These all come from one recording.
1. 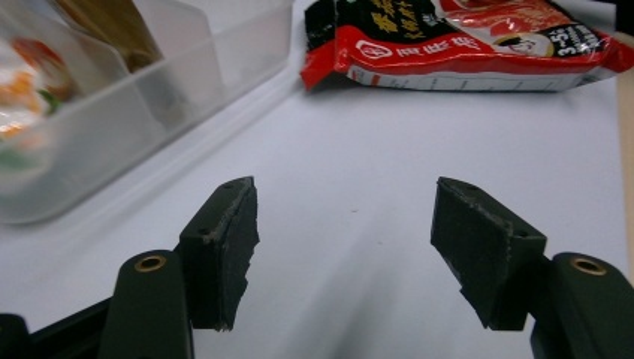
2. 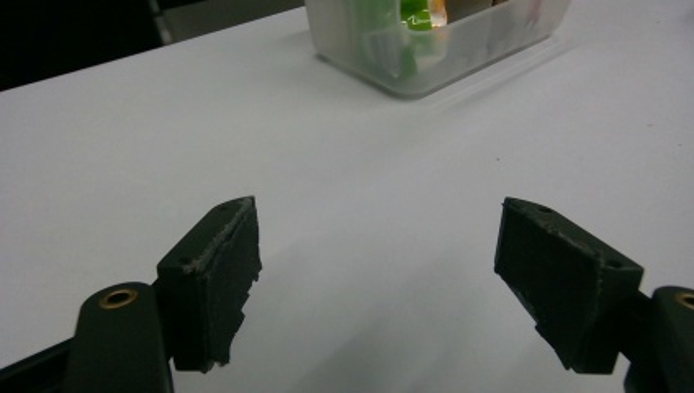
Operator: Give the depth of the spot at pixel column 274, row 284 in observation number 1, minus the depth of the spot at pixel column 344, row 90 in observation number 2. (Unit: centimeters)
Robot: -13
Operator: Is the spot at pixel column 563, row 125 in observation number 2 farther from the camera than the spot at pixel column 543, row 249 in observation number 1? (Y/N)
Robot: Y
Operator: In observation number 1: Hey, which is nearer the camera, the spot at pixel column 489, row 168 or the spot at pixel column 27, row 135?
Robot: spot at pixel column 27, row 135
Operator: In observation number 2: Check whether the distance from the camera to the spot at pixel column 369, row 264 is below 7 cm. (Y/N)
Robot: N
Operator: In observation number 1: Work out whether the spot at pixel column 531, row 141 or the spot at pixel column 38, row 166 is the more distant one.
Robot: spot at pixel column 531, row 141
